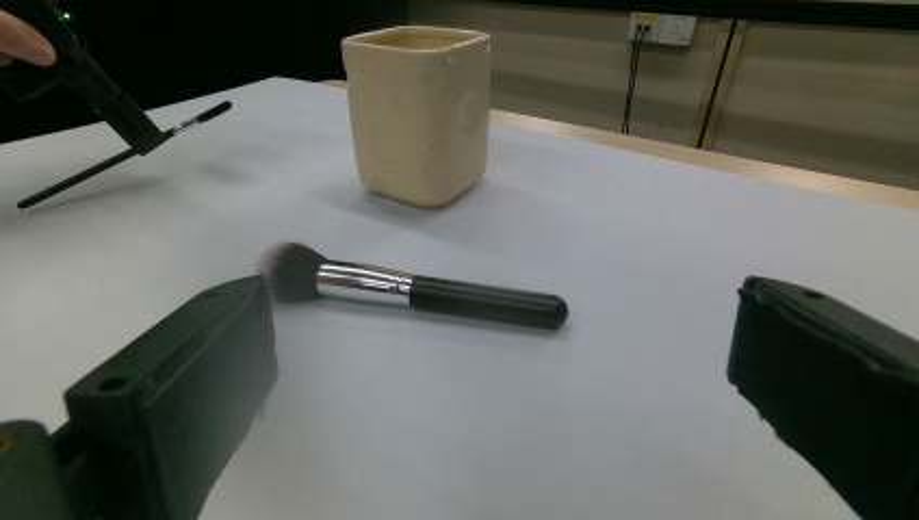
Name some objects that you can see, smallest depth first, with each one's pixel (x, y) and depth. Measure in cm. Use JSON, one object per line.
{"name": "black makeup brush", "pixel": [293, 271], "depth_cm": 25.6}
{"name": "beige ceramic cup", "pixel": [419, 96], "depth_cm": 29.2}
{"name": "white power outlet", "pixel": [672, 29], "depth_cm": 126.8}
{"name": "white power outlet", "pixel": [633, 22], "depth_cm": 130.4}

